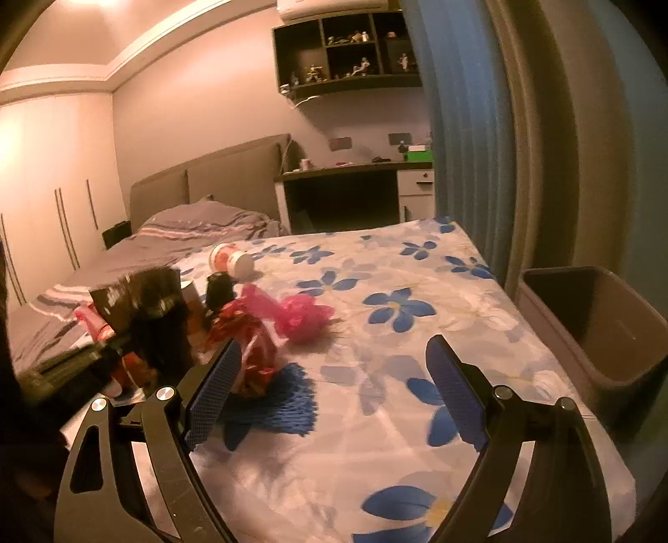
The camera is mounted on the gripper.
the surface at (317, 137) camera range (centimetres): 180.1
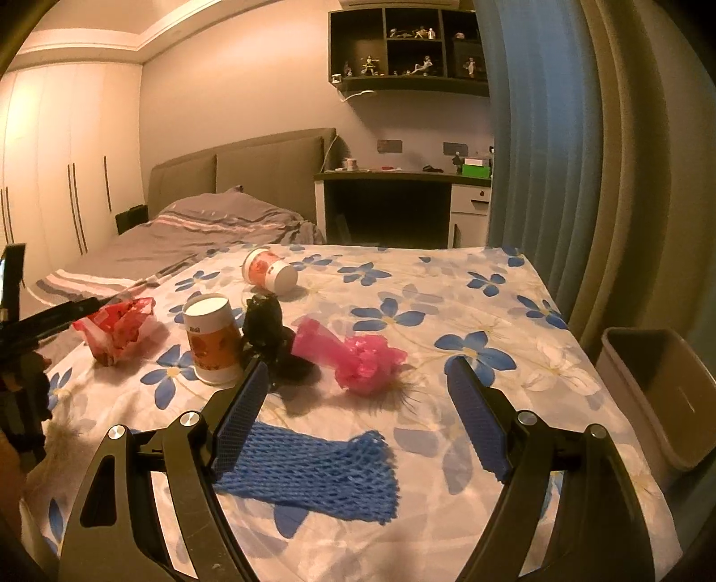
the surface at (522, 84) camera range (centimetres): 64.5
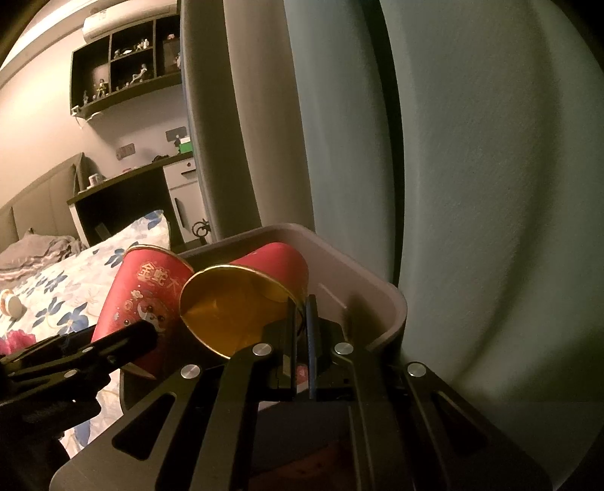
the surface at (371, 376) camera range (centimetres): 6.4
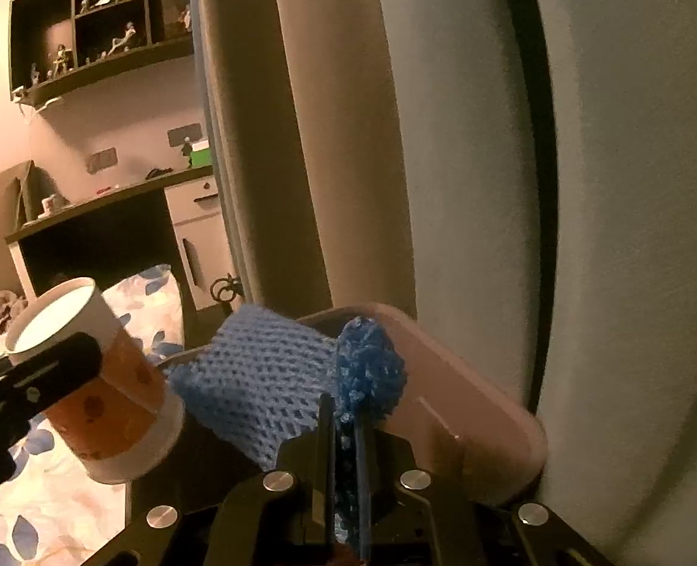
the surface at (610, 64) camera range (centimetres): 8.8
